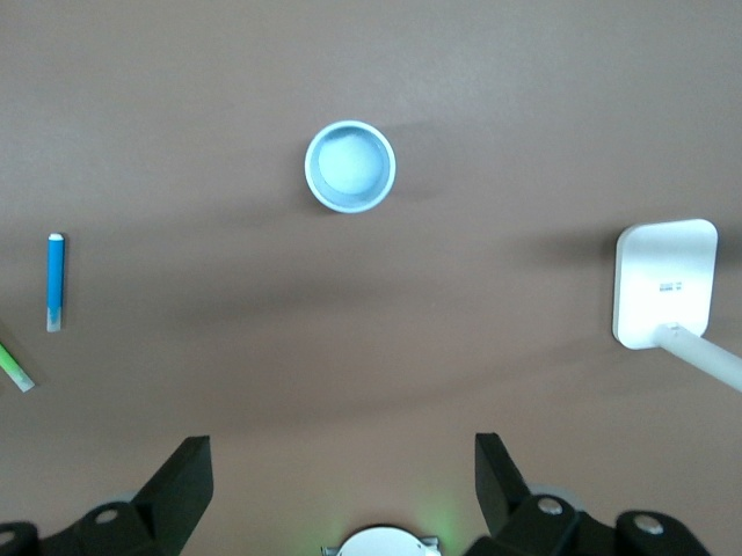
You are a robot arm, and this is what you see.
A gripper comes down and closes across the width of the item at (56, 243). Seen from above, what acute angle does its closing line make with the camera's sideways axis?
13 deg
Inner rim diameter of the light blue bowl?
0.08 m
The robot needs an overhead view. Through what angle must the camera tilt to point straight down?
17 deg
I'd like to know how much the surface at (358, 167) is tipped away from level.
8 deg
